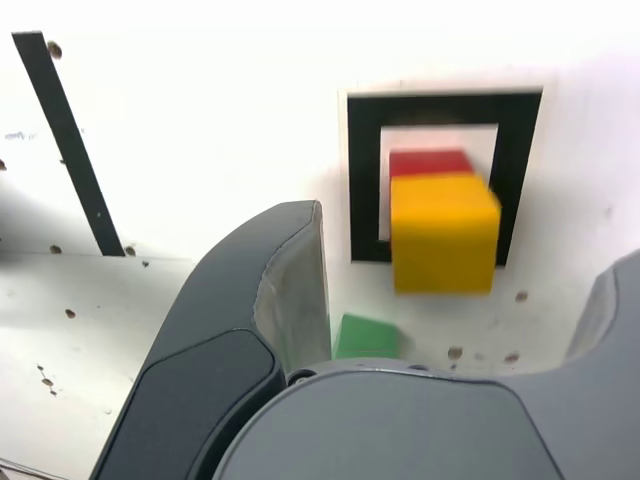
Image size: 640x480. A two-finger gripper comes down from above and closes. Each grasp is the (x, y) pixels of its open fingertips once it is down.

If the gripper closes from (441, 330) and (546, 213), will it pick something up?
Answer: No

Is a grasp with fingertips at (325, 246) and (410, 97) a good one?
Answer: No

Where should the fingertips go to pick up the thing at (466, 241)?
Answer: [[368, 225], [507, 220]]

